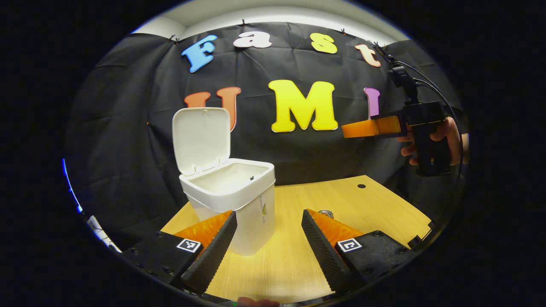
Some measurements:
Prompt: farther from camera: the white desktop bin at column 239, row 204 or the wooden table at column 375, row 209?
(A) the white desktop bin (B) the wooden table
Response: (B)

Prompt: How far into the scene is pixel column 186, row 110, counting from the camera?
(A) 46 centimetres (B) 26 centimetres (C) 15 centimetres
Response: (B)

Prompt: Give an estimate of the distance between the wooden table at column 375, row 209 and the white desktop bin at column 239, row 204.
(A) 37 centimetres (B) 56 centimetres
Response: (B)

